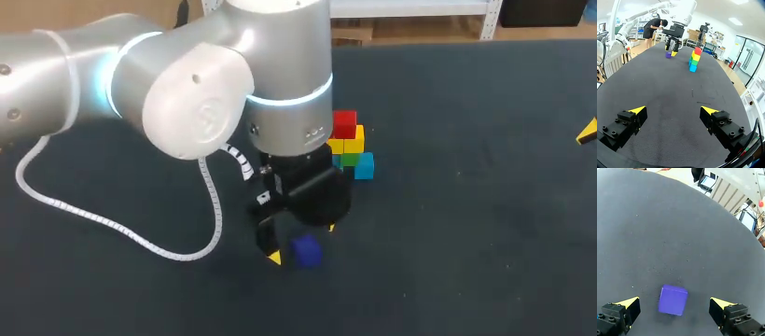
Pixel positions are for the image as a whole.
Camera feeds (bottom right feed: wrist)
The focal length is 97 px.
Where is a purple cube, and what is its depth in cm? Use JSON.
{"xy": [674, 299], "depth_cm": 10.6}
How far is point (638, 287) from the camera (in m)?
0.136
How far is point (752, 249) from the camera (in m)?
0.144
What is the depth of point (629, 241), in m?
0.143
